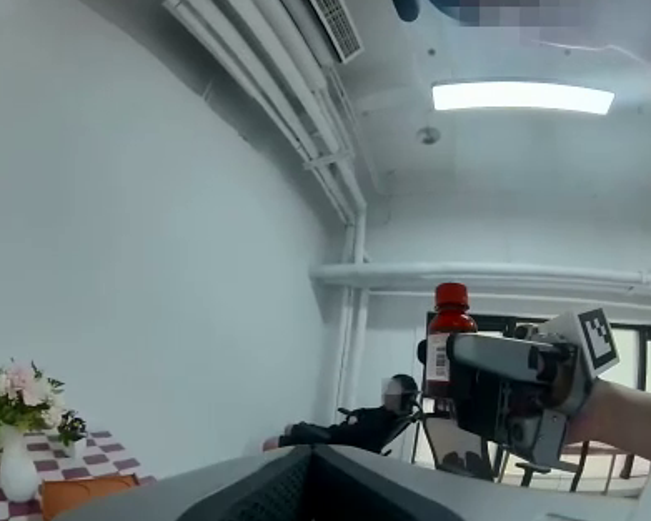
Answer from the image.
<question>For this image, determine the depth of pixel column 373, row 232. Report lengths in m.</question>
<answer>2.717 m</answer>
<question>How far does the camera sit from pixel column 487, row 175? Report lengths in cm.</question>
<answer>245.2 cm</answer>
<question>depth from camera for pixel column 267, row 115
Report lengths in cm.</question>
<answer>197.9 cm</answer>
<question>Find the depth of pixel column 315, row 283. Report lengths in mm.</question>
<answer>2579 mm</answer>
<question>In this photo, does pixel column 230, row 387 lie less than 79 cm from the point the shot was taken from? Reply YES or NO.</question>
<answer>NO</answer>
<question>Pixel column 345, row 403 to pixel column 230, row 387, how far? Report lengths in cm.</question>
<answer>122.4 cm</answer>
